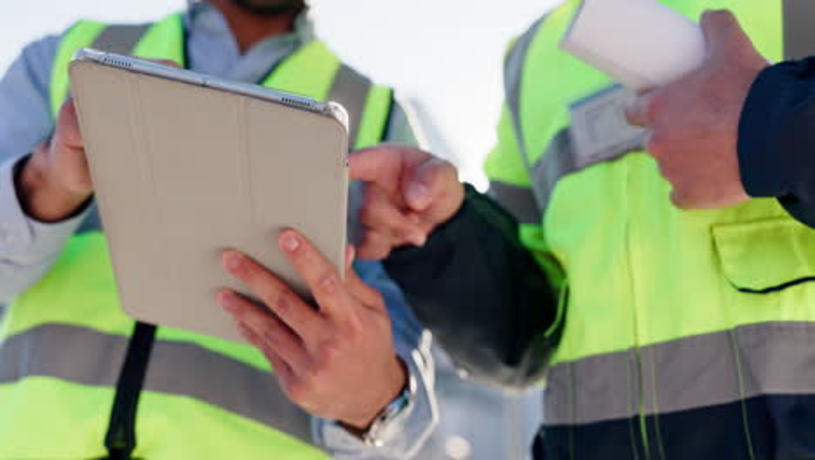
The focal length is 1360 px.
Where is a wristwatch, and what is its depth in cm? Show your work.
Position in the image: (389, 415)
Endpoints: (366, 445), (415, 380)
Apparent size = sqrt((415 - 366)^2 + (445 - 380)^2) = 81 px
Real size ≈ 6.2 cm
Distance = focal length * real size / apparent size = 1360 * 6.2 / 81 = 104.1 cm
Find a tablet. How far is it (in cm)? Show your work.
Position in the image: (206, 182)
Endpoints: (77, 108), (342, 262)
Apparent size = sqrt((342 - 77)^2 + (262 - 108)^2) = 306 px
Real size ≈ 19.4 cm
Distance = focal length * real size / apparent size = 1360 * 19.4 / 306 = 86.2 cm
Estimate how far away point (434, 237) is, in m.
1.041
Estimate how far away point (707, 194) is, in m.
0.892
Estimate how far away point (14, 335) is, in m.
1.068
